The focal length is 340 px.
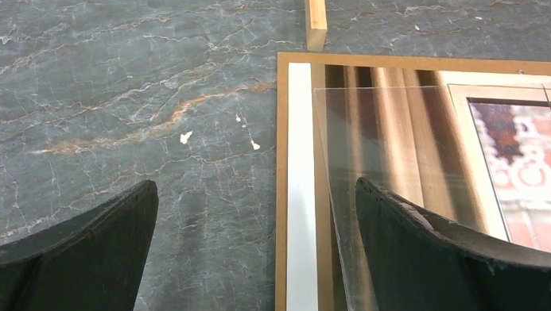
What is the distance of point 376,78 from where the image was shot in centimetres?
25.8

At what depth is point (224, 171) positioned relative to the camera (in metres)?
0.220

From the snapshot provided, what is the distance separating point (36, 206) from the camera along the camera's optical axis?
0.661 ft

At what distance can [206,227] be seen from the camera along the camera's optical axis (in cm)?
20.3

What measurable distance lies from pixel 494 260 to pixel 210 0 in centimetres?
29.1

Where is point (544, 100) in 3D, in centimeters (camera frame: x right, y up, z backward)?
(19.6, 4.0, -25.7)

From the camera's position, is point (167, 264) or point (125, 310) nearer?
point (125, 310)

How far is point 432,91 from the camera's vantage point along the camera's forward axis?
25.4 cm

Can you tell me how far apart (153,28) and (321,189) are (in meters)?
0.189

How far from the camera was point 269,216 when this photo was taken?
20.8 cm

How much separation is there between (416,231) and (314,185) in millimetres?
122

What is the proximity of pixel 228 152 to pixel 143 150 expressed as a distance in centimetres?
5.6

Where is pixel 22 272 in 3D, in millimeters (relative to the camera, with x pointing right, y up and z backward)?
(-47, -22, -62)

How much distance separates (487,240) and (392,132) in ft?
0.517

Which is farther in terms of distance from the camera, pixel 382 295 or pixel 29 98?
pixel 29 98

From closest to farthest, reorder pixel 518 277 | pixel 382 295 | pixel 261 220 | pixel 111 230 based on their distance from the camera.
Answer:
pixel 518 277
pixel 111 230
pixel 382 295
pixel 261 220

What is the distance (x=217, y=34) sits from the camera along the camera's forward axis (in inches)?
10.82

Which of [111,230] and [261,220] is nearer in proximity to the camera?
[111,230]

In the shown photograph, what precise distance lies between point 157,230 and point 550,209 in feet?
0.780

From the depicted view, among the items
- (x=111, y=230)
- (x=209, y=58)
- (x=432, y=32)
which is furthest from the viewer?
(x=432, y=32)

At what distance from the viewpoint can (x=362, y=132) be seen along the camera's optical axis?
9.27 inches

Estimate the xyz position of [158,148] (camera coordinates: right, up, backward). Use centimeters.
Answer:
(-7.8, 0.5, -22.4)

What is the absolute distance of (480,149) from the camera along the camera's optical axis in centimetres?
23.4
